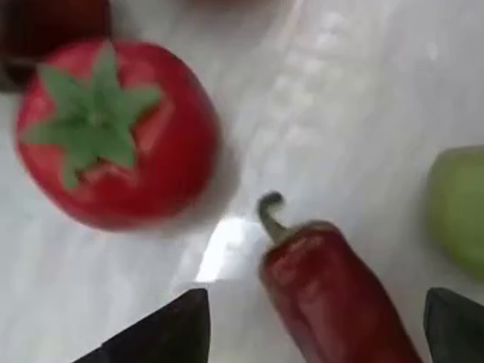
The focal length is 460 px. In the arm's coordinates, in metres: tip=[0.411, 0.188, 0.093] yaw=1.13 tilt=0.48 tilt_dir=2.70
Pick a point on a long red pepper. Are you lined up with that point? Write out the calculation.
Long red pepper: pixel (349, 325)
Spot straight below the gripper: (303, 305)
Offset right in the image ≈ 0.017 m
Offset up in the image ≈ -0.008 m
Image right, in the arm's axes = (cos(yaw), sin(yaw)) = (cos(1.13), sin(1.13)) = (0.427, 0.904)
Image up, in the arm's axes = (-sin(yaw), cos(yaw)) = (-0.904, 0.427)
Move = offset right * image right + offset up * image up = 0.017 * (0.427, 0.904) + (-0.008) * (-0.904, 0.427) = (0.014, 0.012) m
Target = tip + move = (0.411, 0.188) + (0.014, 0.012) = (0.425, 0.200) m
Length of the move = sqrt(0.014^2 + 0.012^2) = 0.018 m
Lined up (within 0.02 m)? 0.018 < 0.02, so yes
